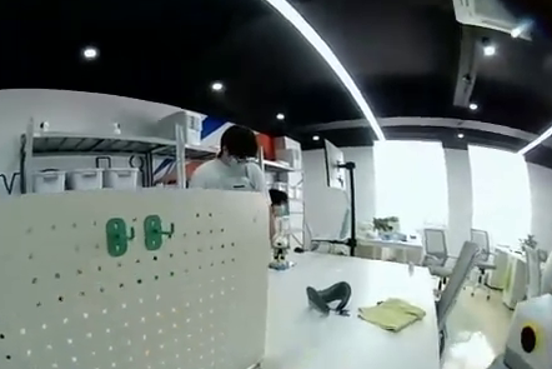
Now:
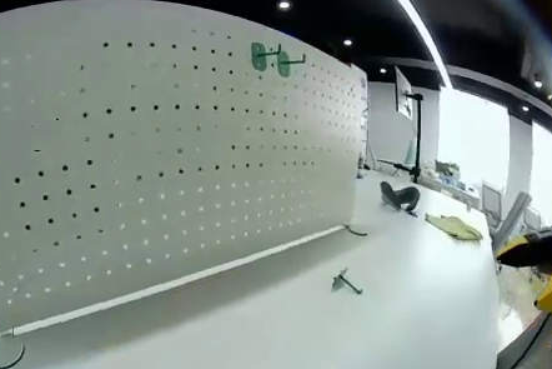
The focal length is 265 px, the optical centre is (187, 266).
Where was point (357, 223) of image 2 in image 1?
[271, 356]
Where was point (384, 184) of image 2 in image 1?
[309, 289]
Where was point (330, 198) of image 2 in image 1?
[230, 350]
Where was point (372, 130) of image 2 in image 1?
[308, 204]
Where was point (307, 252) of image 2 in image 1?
out of view
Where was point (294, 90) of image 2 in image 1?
[168, 260]
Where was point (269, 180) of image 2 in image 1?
[144, 368]
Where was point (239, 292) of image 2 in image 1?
out of view
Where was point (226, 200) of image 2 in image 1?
out of view
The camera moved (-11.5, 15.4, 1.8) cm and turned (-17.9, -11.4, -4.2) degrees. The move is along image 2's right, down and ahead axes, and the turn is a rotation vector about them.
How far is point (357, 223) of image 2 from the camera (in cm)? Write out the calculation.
Same point in image 1: (271, 356)
Lens distortion: too large to triangulate
Estimated depth ≈ 56.2 cm
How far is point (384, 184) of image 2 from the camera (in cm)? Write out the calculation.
Same point in image 1: (309, 289)
Lens distortion: too large to triangulate
Estimated depth ≈ 69.0 cm
